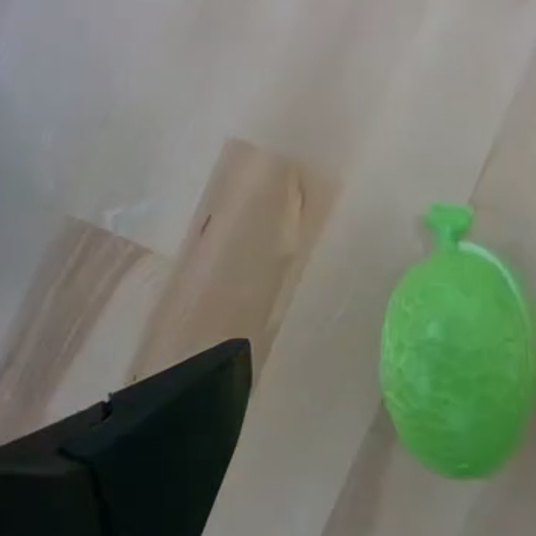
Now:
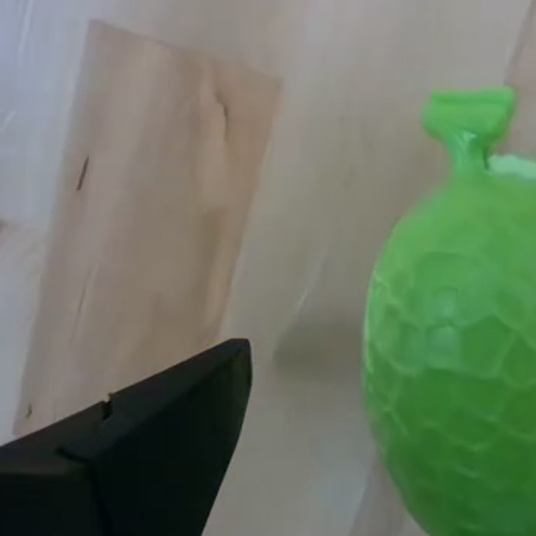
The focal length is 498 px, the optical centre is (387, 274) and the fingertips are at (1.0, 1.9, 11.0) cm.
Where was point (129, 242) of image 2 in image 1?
[227, 270]
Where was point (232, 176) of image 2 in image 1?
[301, 236]
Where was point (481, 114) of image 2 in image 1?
[456, 218]
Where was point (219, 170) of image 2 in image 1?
[294, 231]
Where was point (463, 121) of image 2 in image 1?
[446, 220]
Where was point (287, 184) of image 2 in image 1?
[335, 243]
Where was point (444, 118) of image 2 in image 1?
[433, 217]
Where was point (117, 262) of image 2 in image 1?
[217, 282]
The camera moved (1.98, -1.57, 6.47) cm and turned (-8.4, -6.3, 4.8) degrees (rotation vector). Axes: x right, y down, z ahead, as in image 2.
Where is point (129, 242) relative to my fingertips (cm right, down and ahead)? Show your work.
Same point in image 1: (227, 270)
Lens distortion: small
Corrected for the turn = (227, 270) rotated by (8.4, 6.3, -4.8) degrees = (282, 209)
Shift in x = 282 − 129 = 153 px
Pixels from centre = 282 − 387 = -105 px
Depth = (focal length × move right − pixels from centre × move ahead) ÷ shift = (498 × 1.98 − (-105) × 6.47) ÷ 153 = (986.04 − (-679.35)) ÷ 153 = 1665.39 ÷ 153 = 10.9 cm
Right of the camera = (x − centre x) × depth ÷ focal length = (129 − 387) × 10.9 ÷ 498 = -5.6 cm
Down from the camera = (y − centre y) × depth ÷ focal length = (242 − 274) × 10.9 ÷ 498 = -0.7 cm
Offset = (right, down, depth) − fingertips = (-5.6, -0.7, 10.9) − (1.0, 1.9, 11.0) = (-6.6, -2.6, -0.1) cm
If I closed now, would that point be between the fingertips? no
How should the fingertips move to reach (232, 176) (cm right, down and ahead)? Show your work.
Same point in image 1: (301, 236)
Lens distortion: small
Corrected for the turn = (301, 236) rotated by (8.4, 6.3, -4.8) degrees = (349, 167)
Shift in x = 349 − 232 = 117 px
Pixels from centre = 349 − 387 = -38 px
Depth = (focal length × move right − pixels from centre × move ahead) ÷ shift = (498 × 1.98 − (-38) × 6.47) ÷ 117 = (986.04 − (-245.86)) ÷ 117 = 1231.9 ÷ 117 = 10.5 cm
Right of the camera = (x − centre x) × depth ÷ focal length = (232 − 387) × 10.5 ÷ 498 = -3.3 cm
Down from the camera = (y − centre y) × depth ÷ focal length = (176 − 274) × 10.5 ÷ 498 = -2.1 cm
Offset = (right, down, depth) − fingertips = (-3.3, -2.1, 10.5) − (1.0, 1.9, 11.0) = (-4.3, -4.0, -0.5) cm
If I closed now, would that point be between the fingertips? no
